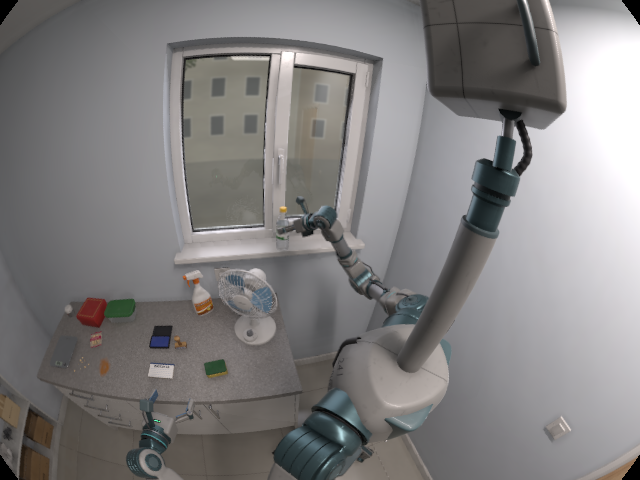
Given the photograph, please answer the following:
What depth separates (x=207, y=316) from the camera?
108.3 cm

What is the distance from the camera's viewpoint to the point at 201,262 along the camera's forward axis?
3.322 ft

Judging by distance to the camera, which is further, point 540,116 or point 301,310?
point 301,310

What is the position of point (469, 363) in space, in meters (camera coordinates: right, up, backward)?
(0.693, -0.573, -0.814)

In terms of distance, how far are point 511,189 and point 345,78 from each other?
9.342ft

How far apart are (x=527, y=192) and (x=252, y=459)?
2.09 m

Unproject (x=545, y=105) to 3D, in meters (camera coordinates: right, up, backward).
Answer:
(0.183, 0.109, -0.100)

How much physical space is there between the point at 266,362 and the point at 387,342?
27.80 inches

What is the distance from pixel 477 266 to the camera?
0.23 meters

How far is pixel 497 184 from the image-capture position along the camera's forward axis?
18.3cm

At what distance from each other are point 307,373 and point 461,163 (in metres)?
1.86

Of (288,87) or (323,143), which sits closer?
(288,87)

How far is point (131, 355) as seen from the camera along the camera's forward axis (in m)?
0.76

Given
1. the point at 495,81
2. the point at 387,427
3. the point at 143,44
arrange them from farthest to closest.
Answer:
the point at 143,44 > the point at 387,427 > the point at 495,81

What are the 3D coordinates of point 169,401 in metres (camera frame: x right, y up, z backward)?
(-0.613, -0.658, -0.642)

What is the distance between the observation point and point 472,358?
0.80 m

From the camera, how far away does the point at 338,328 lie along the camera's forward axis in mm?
1689

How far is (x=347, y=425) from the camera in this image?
29.8cm

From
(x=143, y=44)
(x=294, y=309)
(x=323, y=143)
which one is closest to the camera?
(x=143, y=44)

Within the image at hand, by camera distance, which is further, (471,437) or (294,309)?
(294,309)

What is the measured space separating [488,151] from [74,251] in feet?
6.79

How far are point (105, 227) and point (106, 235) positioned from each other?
0.05 metres

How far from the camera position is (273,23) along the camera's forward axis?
2.064 feet
